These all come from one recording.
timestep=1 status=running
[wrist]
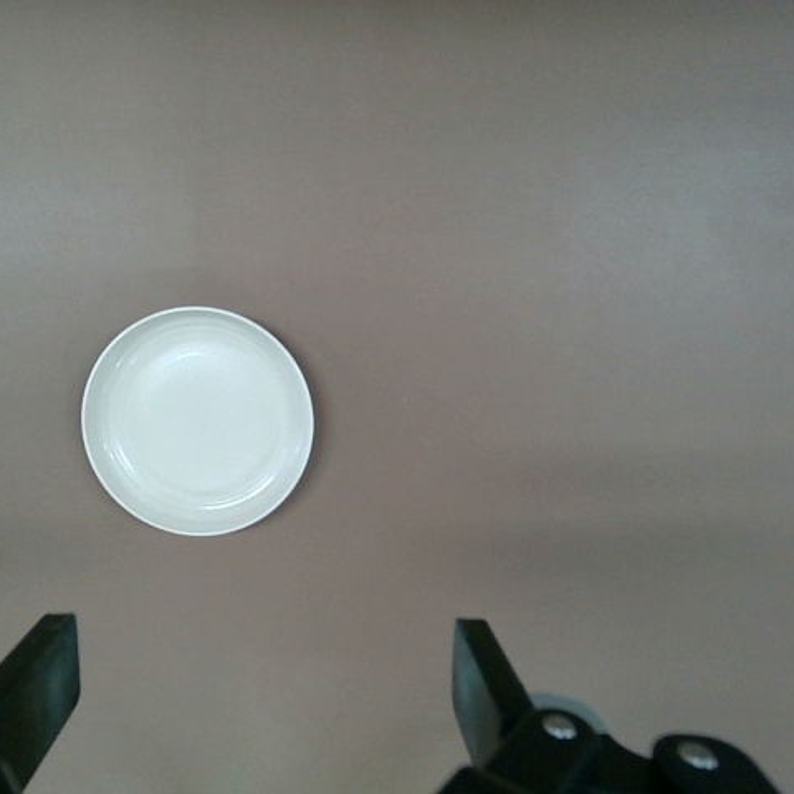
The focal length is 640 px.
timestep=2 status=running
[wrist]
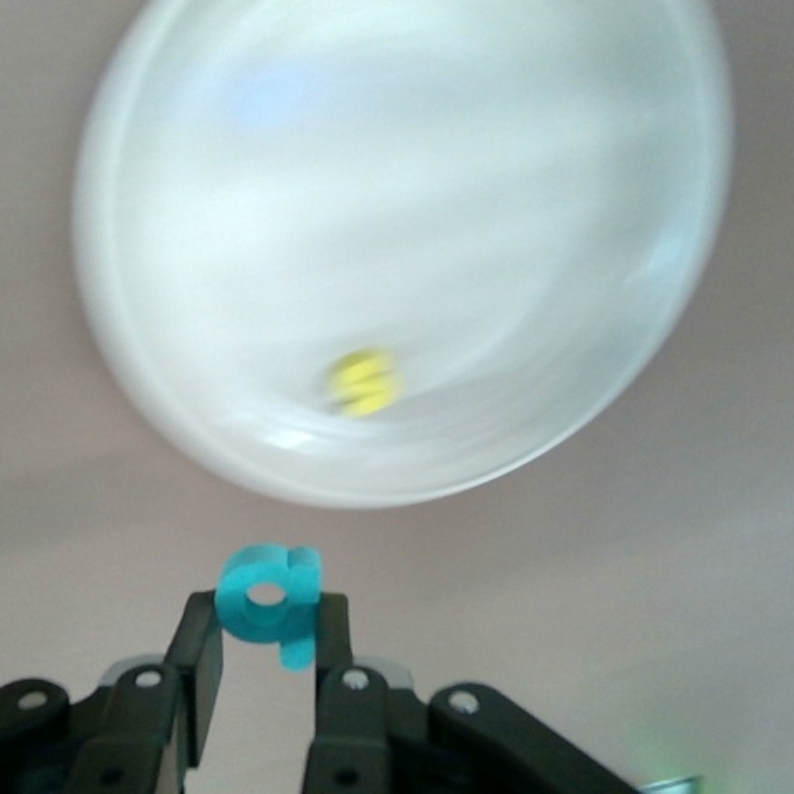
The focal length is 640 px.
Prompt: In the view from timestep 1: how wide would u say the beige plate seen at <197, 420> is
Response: roughly 20.2 centimetres

